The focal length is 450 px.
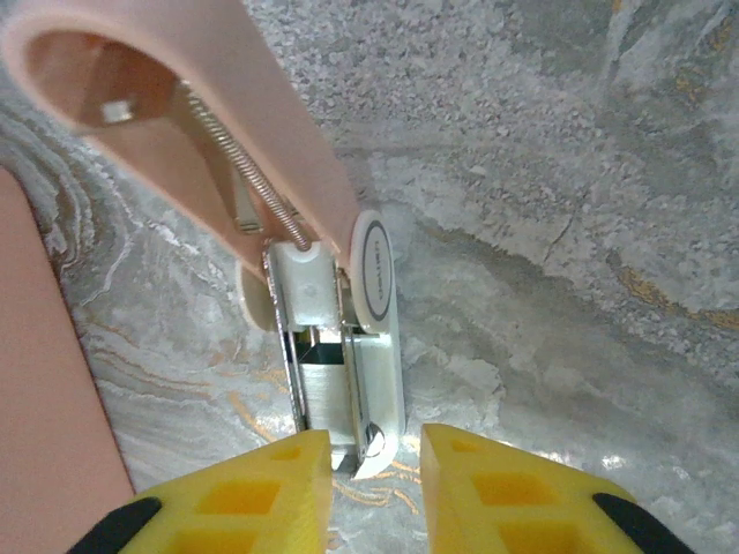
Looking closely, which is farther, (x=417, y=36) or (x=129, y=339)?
(x=129, y=339)

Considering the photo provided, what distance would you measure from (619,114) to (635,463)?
7.6 cm

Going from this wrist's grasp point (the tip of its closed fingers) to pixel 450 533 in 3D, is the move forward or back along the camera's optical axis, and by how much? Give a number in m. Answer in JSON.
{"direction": "back", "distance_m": 0.030}

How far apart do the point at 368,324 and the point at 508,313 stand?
0.112ft

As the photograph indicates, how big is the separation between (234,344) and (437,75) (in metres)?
0.086

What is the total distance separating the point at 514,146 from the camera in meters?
0.096

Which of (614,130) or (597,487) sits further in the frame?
(614,130)

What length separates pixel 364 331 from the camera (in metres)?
0.096

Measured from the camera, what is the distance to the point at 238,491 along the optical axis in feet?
0.236

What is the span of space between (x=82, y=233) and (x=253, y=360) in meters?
0.065

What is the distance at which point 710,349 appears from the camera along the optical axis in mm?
92

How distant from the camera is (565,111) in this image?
0.301ft

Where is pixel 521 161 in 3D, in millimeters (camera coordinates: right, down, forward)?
(32, -25, 96)

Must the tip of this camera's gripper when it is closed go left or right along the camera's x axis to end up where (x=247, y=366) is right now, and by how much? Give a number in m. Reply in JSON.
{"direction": "left", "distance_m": 0.035}

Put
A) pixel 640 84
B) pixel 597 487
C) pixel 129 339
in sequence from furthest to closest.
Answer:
pixel 129 339 > pixel 640 84 > pixel 597 487

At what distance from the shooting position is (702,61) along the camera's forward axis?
8.4cm

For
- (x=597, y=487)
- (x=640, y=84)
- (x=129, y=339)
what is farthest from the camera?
(x=129, y=339)

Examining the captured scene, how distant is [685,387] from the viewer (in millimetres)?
95

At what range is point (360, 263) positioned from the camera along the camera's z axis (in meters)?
0.087

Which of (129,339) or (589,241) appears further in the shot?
(129,339)

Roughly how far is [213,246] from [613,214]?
0.319 ft

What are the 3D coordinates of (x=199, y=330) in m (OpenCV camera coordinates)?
(-0.049, 0.015, 0.128)

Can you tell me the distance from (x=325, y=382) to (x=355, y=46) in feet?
0.245

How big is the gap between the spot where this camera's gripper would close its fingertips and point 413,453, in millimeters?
26

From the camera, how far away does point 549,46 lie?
0.090 meters

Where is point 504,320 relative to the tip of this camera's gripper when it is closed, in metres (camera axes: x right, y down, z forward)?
(0.029, -0.026, 0.010)

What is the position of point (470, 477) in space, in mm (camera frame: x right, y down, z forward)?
(15, 31, 70)
